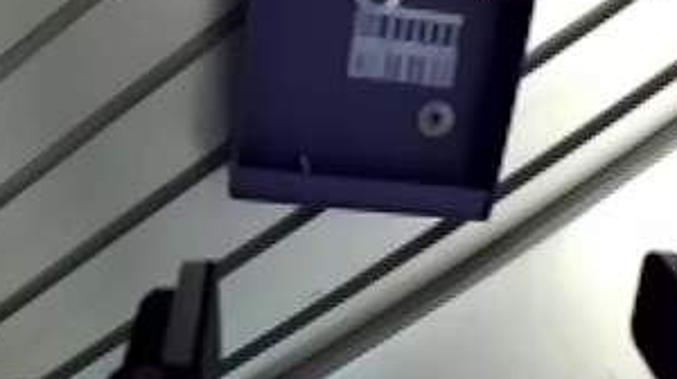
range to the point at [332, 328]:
465mm
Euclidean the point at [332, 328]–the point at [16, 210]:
178mm
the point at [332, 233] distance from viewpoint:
441mm
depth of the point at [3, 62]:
397mm
